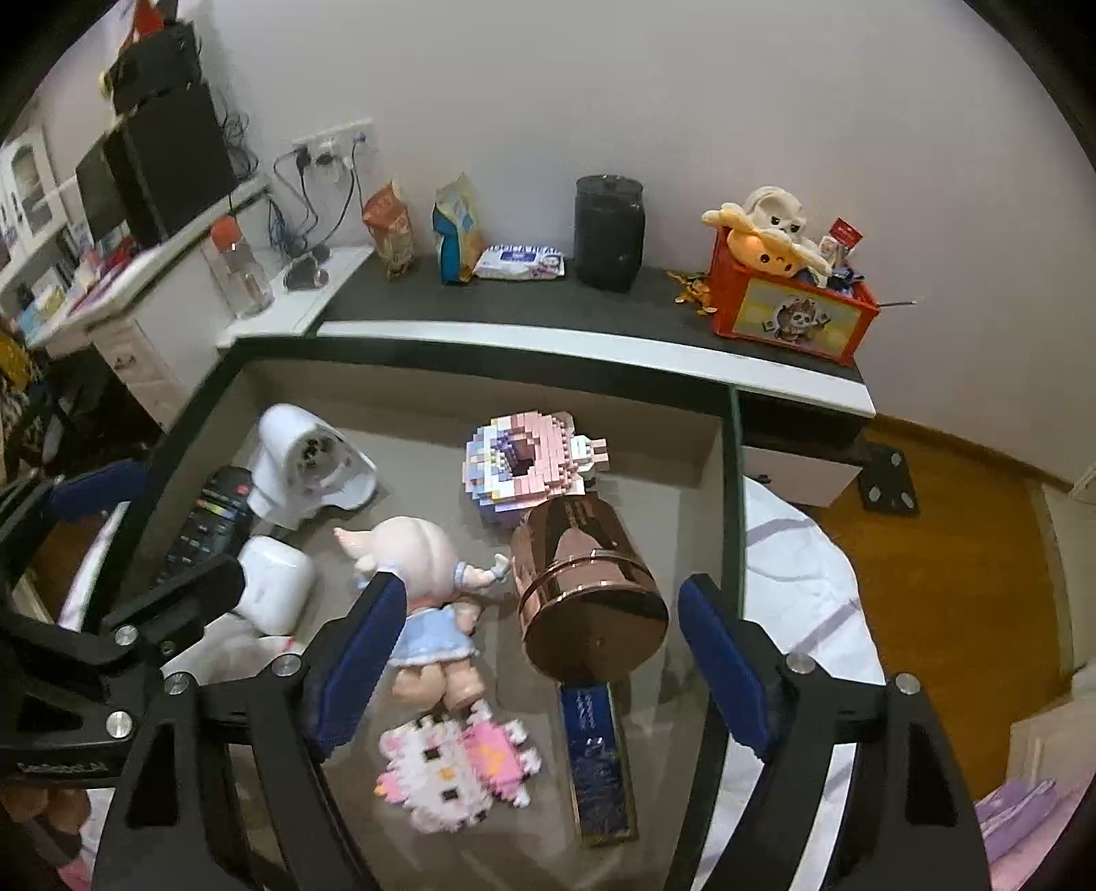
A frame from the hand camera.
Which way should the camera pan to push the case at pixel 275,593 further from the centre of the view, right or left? Right.
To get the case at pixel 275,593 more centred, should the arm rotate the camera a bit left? Yes.
